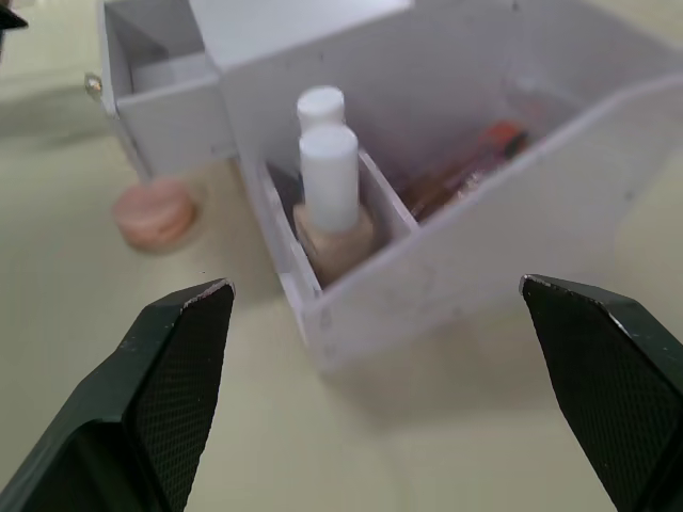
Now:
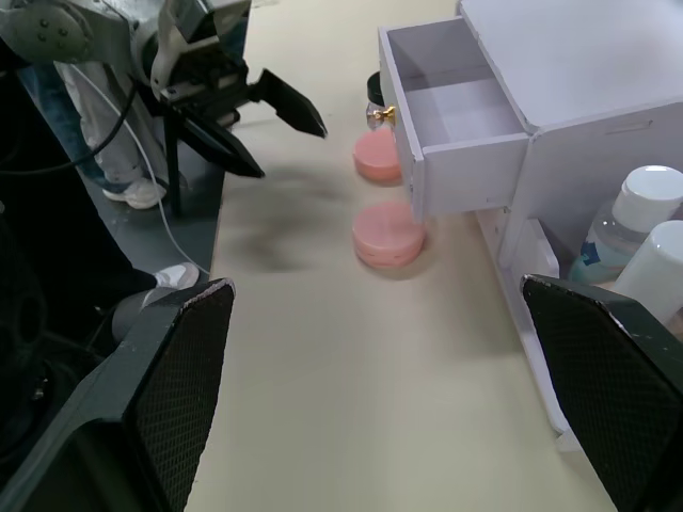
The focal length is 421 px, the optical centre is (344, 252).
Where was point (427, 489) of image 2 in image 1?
hidden
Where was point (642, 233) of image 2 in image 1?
hidden
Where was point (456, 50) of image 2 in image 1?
[188, 21]
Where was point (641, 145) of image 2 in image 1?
[324, 76]
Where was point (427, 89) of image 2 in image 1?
[165, 60]
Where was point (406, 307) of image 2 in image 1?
[175, 278]
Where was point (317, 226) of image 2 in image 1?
[84, 218]
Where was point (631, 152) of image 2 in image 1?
[318, 83]
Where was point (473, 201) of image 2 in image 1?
[196, 152]
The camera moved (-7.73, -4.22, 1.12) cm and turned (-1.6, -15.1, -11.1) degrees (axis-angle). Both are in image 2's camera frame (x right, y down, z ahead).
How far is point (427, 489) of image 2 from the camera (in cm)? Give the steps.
In image 1: hidden, so can't triangulate
Depth by eye ≈ 21.5 cm
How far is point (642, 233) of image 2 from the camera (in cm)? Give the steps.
In image 1: hidden, so can't triangulate
Depth by eye ≈ 17.9 cm
